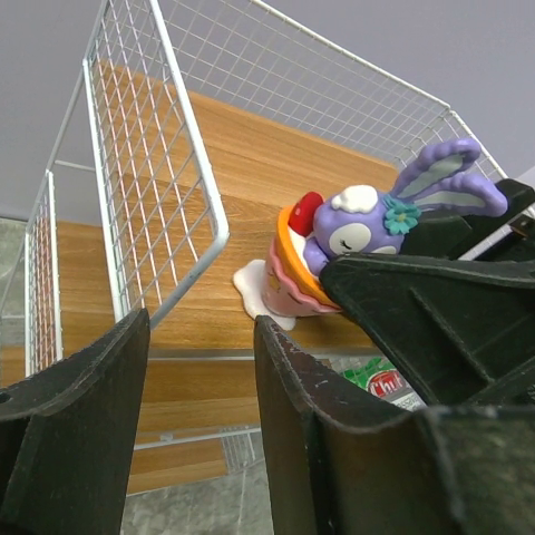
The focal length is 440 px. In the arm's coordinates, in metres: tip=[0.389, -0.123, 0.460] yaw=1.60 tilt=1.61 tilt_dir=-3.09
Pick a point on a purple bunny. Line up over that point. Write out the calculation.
Purple bunny: at (360, 220)
Going straight down, the gripper lands at: (167, 357)
Error right in the image ≈ 0.041 m
Error up in the image ≈ 0.033 m
Image right, in the arm's axes = (cos(yaw), sin(yaw)) = (cos(1.60), sin(1.60)) = (-0.029, 1.000)
Image up, in the arm's axes = (-sin(yaw), cos(yaw)) = (-1.000, -0.029)
Move = error right * image right + error up * image up = 0.041 * (-0.029, 1.000) + 0.033 * (-1.000, -0.029) = (-0.034, 0.040) m
Target = tip + move = (0.389, -0.123) + (-0.034, 0.040) = (0.355, -0.083) m
Distance to move = sqrt((-0.034)^2 + 0.040^2) = 0.052 m
Lined up already (within 0.02 m)? 0.052 >= 0.02, so no
